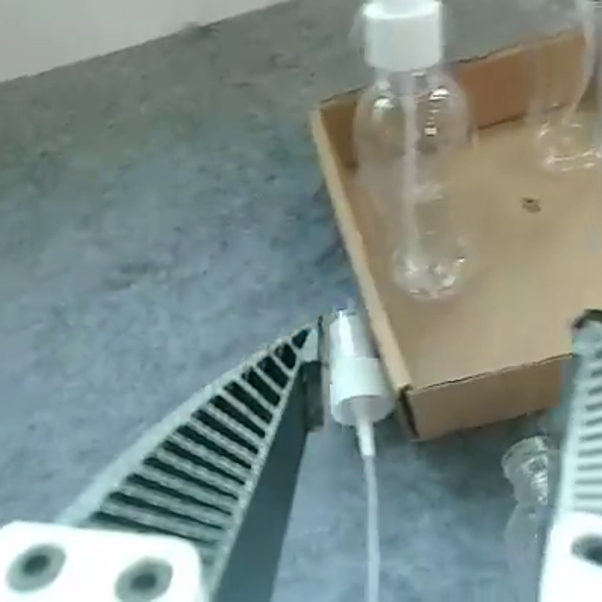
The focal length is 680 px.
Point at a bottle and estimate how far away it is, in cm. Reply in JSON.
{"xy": [413, 126], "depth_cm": 22.5}
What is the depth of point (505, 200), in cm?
30.9
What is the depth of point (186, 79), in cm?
41.9
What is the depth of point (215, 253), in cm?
32.3
